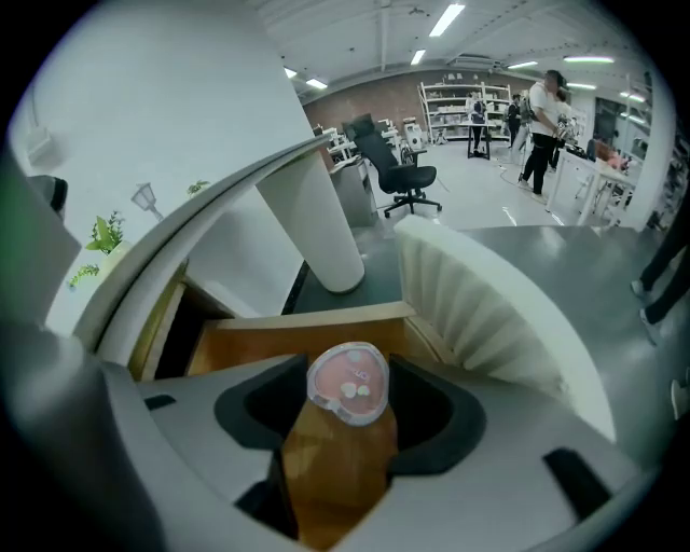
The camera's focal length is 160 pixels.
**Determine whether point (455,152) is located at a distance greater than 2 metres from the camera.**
Yes

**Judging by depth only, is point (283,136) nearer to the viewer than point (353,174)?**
Yes

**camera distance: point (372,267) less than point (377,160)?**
Yes

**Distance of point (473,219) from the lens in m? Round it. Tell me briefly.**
Around 1.4 metres.

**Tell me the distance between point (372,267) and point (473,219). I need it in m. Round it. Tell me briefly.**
It comes to 1.3 metres.

